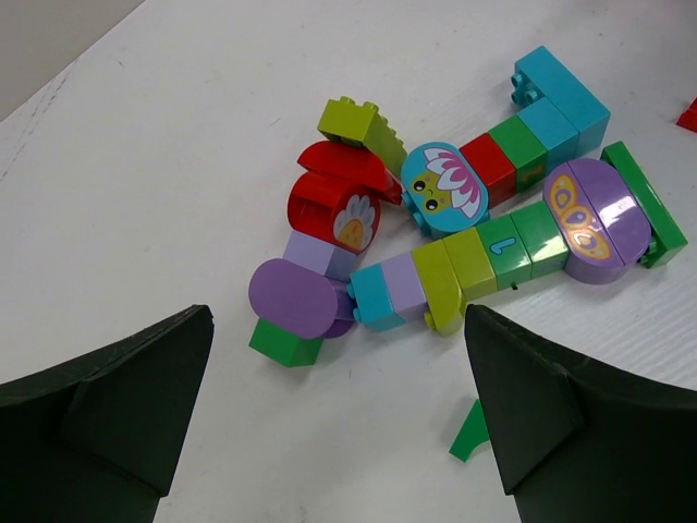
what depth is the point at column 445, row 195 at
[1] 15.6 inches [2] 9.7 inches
2

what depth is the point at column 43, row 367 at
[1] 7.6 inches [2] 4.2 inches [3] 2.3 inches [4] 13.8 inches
4

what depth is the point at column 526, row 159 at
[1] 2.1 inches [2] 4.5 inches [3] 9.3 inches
3

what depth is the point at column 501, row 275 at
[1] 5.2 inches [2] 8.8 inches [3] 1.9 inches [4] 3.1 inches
2

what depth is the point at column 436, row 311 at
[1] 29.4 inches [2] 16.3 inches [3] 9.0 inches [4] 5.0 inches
3

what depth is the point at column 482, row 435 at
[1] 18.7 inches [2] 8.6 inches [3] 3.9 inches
2

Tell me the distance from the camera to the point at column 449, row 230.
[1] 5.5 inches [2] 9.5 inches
2

